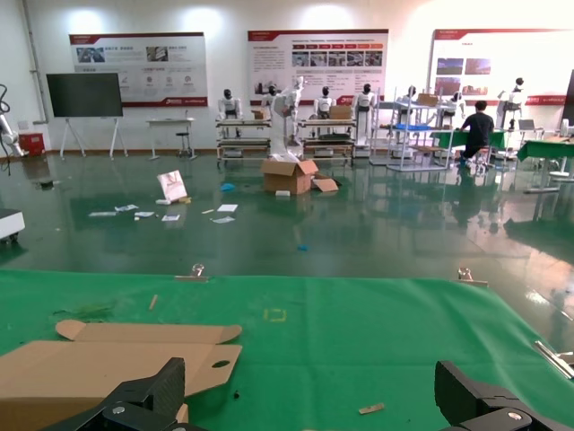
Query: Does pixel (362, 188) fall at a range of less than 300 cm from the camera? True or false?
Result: False.
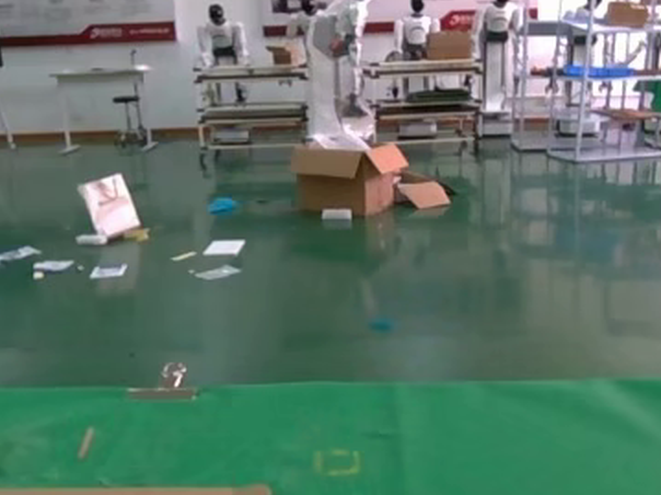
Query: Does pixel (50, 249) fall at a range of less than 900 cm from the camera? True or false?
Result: True.
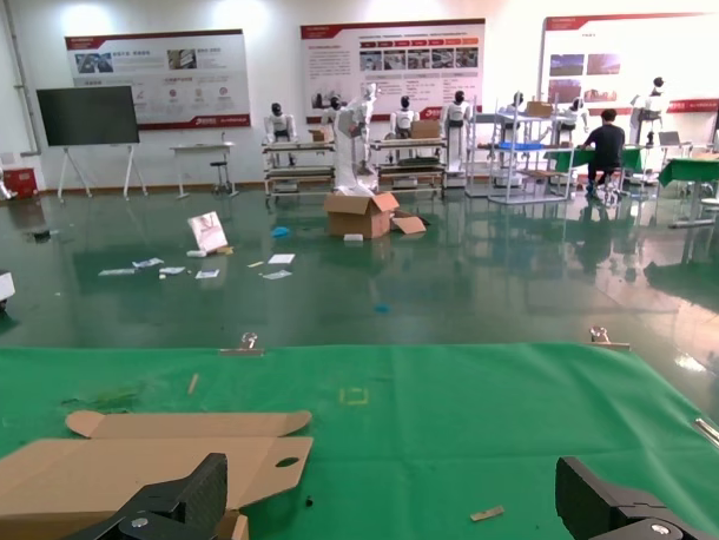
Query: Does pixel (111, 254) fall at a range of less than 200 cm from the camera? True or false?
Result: False.
